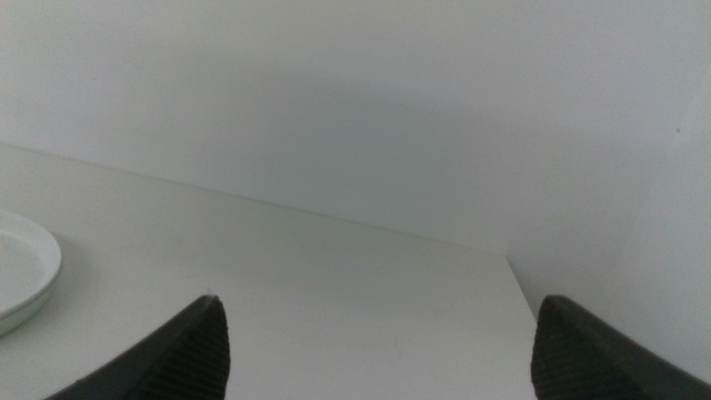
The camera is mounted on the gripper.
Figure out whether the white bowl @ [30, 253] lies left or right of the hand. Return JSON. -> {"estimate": "left"}
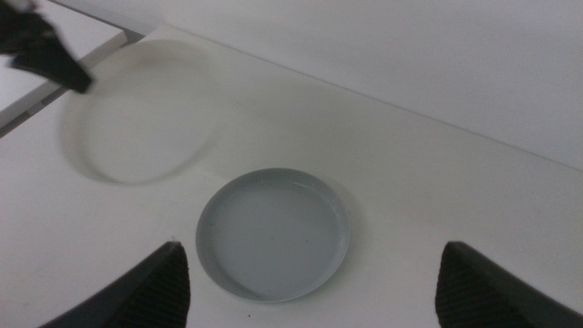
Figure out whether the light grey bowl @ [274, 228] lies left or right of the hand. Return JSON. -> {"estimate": "left"}
